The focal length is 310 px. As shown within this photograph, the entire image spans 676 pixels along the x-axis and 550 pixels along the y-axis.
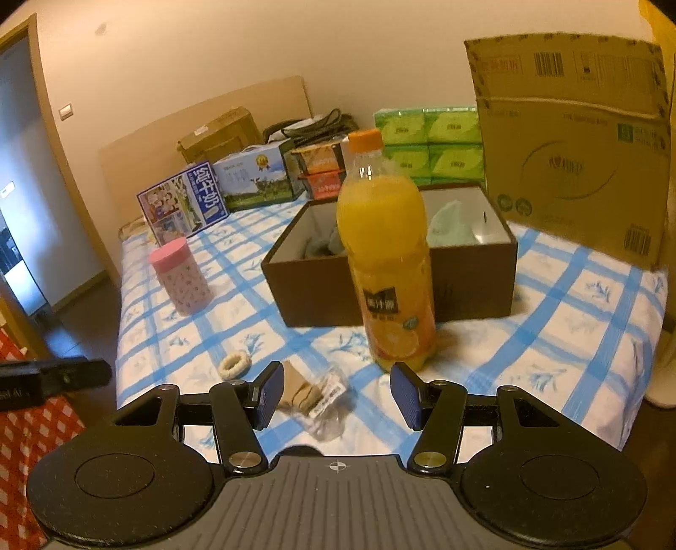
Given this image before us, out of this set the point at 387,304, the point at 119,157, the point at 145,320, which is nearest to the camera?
the point at 387,304

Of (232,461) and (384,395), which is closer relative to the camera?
(232,461)

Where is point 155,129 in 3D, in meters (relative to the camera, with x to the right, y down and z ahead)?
(-1.011, -0.908, 1.377)

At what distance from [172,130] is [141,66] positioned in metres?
0.490

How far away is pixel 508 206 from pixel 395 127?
32.2cm

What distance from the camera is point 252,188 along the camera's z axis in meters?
1.039

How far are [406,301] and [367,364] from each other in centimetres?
12.8

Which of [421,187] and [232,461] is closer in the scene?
[232,461]

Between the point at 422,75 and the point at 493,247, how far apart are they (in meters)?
1.187

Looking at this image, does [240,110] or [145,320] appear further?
[240,110]

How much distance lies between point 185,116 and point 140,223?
2.163ft

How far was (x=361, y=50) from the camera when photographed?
4.135 feet

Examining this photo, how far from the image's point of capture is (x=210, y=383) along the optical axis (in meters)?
0.429

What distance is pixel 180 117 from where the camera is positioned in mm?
1432

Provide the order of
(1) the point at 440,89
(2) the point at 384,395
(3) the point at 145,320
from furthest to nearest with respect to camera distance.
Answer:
(1) the point at 440,89 → (3) the point at 145,320 → (2) the point at 384,395

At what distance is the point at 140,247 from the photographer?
1.097 meters

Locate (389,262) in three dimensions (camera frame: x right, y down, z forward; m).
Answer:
(0.049, -0.028, 0.293)

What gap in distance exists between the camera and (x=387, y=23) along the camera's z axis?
104.1cm

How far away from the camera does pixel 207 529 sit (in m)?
0.037

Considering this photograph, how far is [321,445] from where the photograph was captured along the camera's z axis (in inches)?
12.48

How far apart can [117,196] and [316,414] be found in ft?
5.718

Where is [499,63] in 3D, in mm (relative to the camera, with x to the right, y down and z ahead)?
(302, -425, 415)

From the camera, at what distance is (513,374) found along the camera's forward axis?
32.1cm
